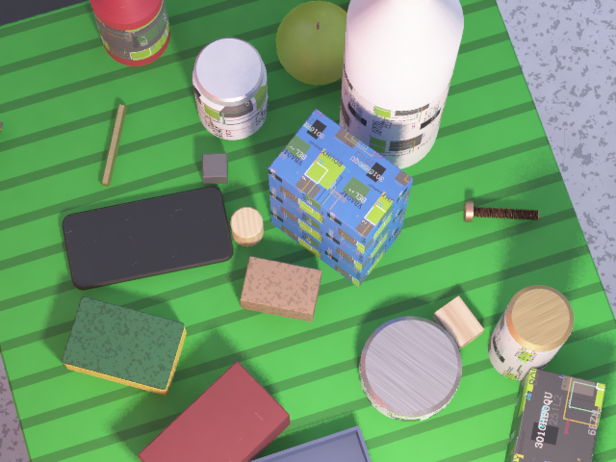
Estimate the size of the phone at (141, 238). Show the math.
True span ≈ 14.1 cm
Opposite edges: (67, 254), (228, 221)
Apparent span = √((228 - 67)² + (254 - 221)²) = 164 px
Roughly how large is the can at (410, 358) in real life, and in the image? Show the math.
True span ≈ 8.6 cm
Opposite edges: (410, 317), (410, 421)
Apparent span = 421 - 317 = 104 px
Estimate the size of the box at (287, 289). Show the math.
True span ≈ 6.2 cm
Opposite edges: (244, 281), (317, 296)
Apparent span = √((317 - 244)² + (296 - 281)²) = 75 px
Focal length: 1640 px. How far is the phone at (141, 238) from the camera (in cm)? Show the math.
Depth = focal length · true span / apparent span = 1640 · 14.1 / 164 = 141.0 cm
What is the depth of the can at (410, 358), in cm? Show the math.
Depth = focal length · true span / apparent span = 1640 · 8.6 / 104 = 135.6 cm
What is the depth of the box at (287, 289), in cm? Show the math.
Depth = focal length · true span / apparent span = 1640 · 6.2 / 75 = 135.6 cm
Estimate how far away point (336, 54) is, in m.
1.409
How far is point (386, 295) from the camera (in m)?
1.413
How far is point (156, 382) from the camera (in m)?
1.359
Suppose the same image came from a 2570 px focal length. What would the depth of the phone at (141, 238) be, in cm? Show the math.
Depth = focal length · true span / apparent span = 2570 · 14.1 / 164 = 221.0 cm
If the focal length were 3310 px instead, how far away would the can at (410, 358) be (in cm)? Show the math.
Depth = focal length · true span / apparent span = 3310 · 8.6 / 104 = 273.7 cm
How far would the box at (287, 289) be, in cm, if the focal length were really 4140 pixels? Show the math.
Depth = focal length · true span / apparent span = 4140 · 6.2 / 75 = 342.2 cm
